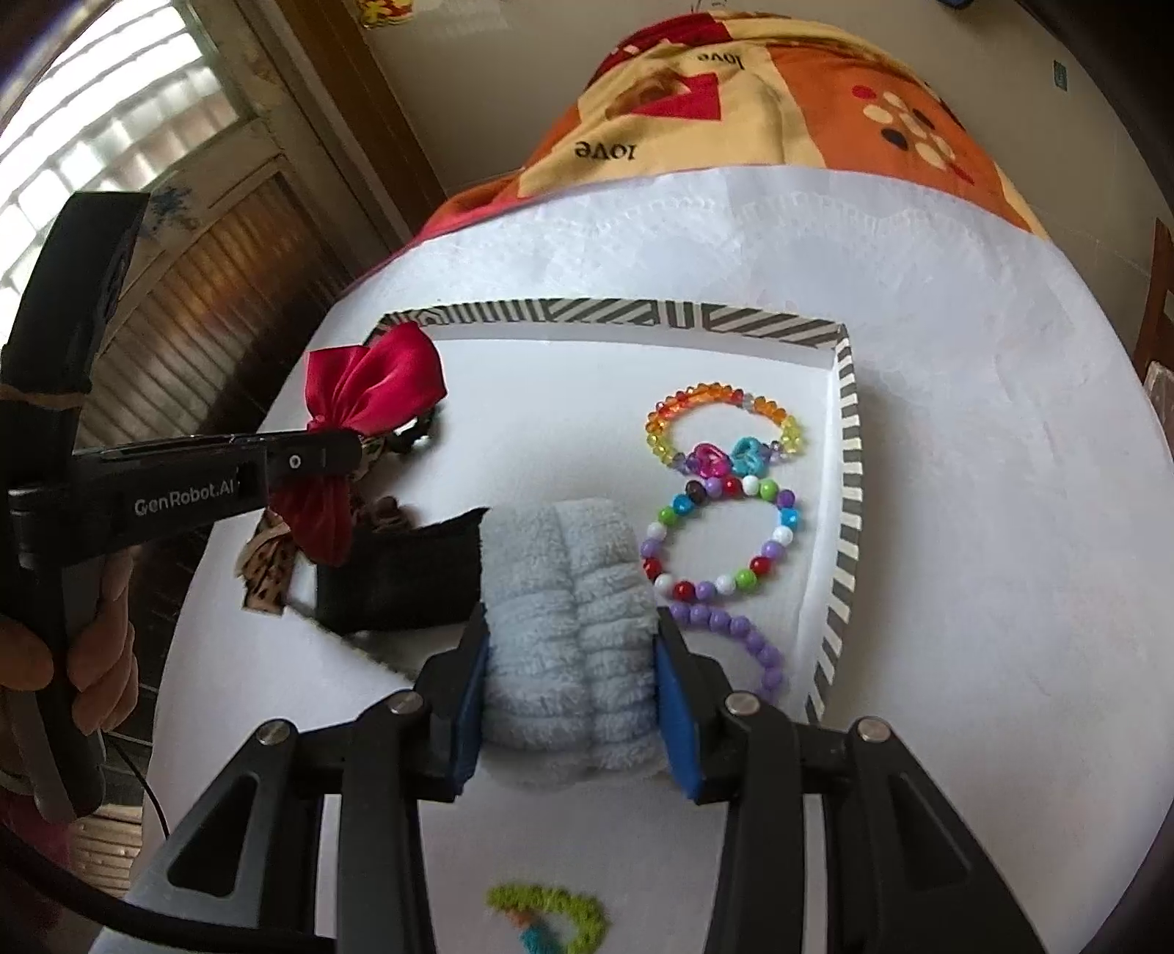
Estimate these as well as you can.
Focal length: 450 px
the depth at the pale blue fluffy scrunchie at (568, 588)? That's 11.0 centimetres.
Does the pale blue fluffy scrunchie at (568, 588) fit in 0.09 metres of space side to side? Yes.
